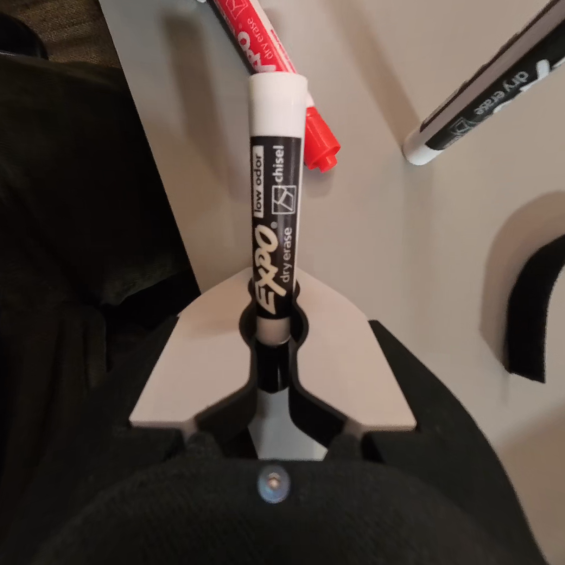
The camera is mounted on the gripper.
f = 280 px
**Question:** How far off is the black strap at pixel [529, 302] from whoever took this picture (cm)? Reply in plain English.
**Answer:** The black strap at pixel [529, 302] has a depth from the camera of 15.1cm.

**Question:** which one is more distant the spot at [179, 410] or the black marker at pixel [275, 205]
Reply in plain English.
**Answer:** Of the spot at [179, 410] and the black marker at pixel [275, 205], the more distant from the viewpoint is the black marker at pixel [275, 205].

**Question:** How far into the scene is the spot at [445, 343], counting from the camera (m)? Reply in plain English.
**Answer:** In this image, the depth of the spot at [445, 343] is roughly 0.160m.

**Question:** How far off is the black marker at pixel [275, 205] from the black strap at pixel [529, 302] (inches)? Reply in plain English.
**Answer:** Taking depth into account, the black strap at pixel [529, 302] and the black marker at pixel [275, 205] are 5.8in apart.

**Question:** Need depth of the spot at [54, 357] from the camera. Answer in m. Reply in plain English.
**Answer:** Measured from the camera, the spot at [54, 357] is 0.193m away.

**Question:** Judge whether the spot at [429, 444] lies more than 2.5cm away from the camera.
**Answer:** yep

